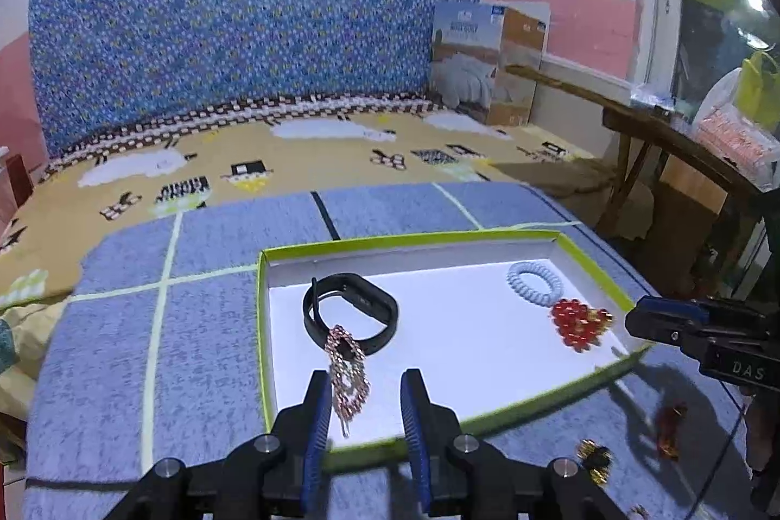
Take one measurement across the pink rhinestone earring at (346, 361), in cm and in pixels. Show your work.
Actual size ≈ 5.2 cm
Edges: (341, 325), (354, 417)
Apparent size = √((354 - 341)² + (417 - 325)²) = 93 px
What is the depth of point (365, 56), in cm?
114.0
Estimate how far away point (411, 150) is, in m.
0.752
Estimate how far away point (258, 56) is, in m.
0.978
